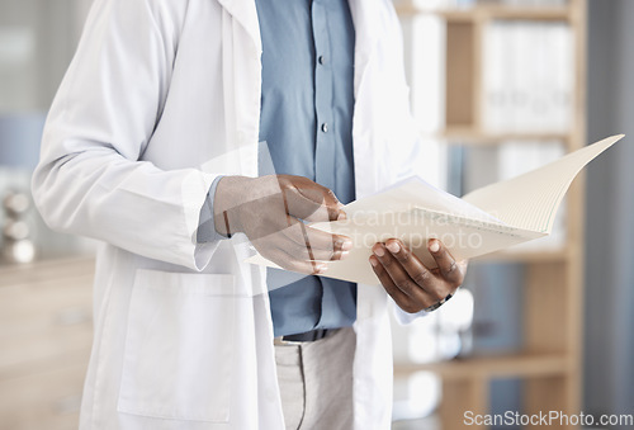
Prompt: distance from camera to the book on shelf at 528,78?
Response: 9.7 feet

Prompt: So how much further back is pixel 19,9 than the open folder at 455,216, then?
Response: 6.3 feet

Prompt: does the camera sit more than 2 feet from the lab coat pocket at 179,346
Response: Yes

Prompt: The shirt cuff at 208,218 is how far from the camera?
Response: 4.6 feet

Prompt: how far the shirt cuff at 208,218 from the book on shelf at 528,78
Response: 5.7 feet

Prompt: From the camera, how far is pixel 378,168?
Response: 5.3 feet

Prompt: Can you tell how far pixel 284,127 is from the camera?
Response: 5.0 feet

